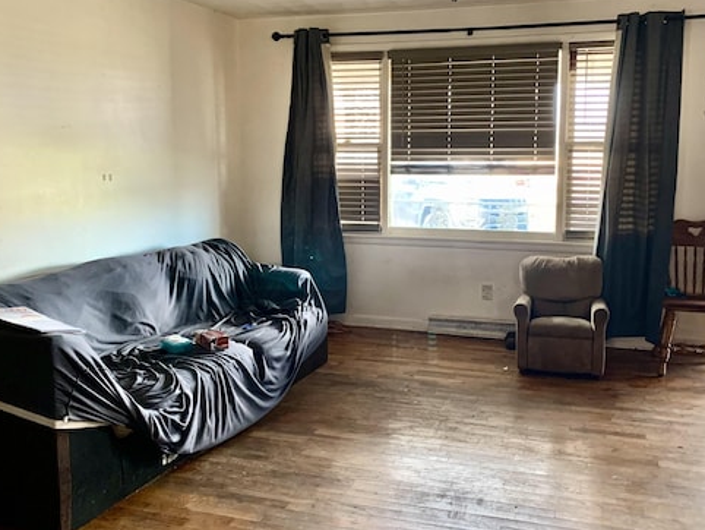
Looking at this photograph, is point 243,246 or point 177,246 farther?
point 243,246

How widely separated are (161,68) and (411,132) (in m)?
1.83

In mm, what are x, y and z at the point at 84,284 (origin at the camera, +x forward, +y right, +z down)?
(3412, -1346, 97)

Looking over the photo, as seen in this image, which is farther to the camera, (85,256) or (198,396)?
(85,256)

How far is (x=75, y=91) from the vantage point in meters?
3.66

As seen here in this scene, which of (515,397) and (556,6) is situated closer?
(515,397)

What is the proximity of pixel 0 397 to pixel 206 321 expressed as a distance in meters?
1.68

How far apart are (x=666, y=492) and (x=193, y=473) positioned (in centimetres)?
198

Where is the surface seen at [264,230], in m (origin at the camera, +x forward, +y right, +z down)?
(5.46, -0.72, -0.28)

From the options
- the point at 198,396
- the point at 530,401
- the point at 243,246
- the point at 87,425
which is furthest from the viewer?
the point at 243,246

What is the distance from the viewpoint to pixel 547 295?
4.35 meters

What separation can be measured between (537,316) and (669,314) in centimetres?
81

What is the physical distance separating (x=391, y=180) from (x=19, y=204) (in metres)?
2.67

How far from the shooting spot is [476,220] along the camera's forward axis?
16.3 ft

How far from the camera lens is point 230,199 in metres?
5.34

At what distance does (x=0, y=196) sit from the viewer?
10.7ft

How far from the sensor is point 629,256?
4.42 m

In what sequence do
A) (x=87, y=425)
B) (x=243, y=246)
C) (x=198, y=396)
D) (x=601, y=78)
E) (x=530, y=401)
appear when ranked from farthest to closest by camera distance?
(x=243, y=246) → (x=601, y=78) → (x=530, y=401) → (x=198, y=396) → (x=87, y=425)

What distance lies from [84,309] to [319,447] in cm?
133

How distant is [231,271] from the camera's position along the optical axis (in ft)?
14.5

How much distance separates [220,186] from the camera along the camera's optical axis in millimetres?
5181

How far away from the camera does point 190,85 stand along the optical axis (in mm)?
4712

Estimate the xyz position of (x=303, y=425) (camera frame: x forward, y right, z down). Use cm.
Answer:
(345, -25, 81)
